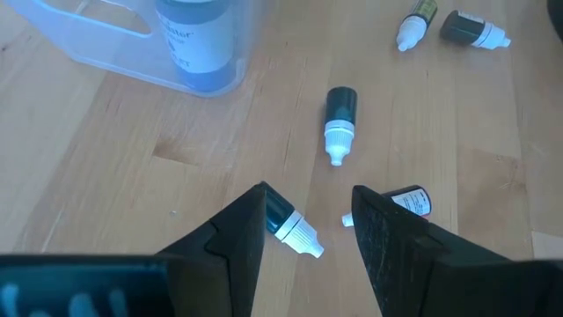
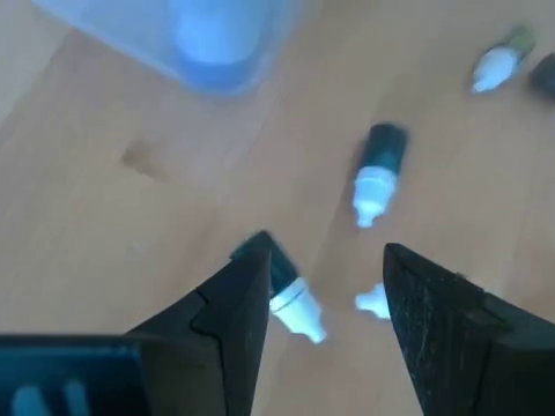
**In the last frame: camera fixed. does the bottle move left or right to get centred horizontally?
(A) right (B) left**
B

